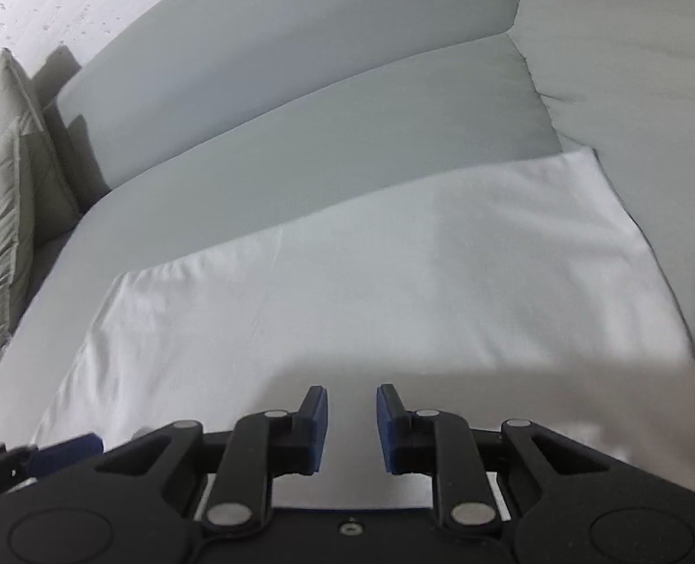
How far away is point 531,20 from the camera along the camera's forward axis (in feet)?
1.20

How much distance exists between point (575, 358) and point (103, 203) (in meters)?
0.78

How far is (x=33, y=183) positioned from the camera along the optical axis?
2.193ft

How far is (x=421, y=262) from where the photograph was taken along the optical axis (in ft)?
0.80

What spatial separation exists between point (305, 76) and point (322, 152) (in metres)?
0.21

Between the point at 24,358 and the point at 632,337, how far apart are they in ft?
2.16

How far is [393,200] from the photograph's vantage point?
0.29m

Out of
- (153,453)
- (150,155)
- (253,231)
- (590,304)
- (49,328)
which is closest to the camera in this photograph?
(153,453)

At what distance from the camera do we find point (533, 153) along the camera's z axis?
0.27 metres

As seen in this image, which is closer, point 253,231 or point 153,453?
point 153,453

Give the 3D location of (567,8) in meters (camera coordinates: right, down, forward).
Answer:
(0.219, -0.278, 0.308)

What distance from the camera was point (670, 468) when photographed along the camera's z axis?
0.381 feet

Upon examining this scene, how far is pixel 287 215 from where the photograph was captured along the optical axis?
346 millimetres

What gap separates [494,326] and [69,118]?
901 millimetres

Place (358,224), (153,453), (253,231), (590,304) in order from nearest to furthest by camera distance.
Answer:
(153,453), (590,304), (358,224), (253,231)

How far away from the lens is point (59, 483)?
54mm

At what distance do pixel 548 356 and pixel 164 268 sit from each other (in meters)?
0.35

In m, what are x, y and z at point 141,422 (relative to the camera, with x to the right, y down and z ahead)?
(-0.146, 0.098, 0.257)

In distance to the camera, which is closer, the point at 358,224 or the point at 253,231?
the point at 358,224

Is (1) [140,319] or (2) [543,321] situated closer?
(2) [543,321]

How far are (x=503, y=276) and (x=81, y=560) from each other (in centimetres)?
21.3

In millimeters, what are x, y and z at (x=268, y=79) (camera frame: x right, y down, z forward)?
(-114, -293, 543)

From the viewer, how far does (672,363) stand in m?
0.14
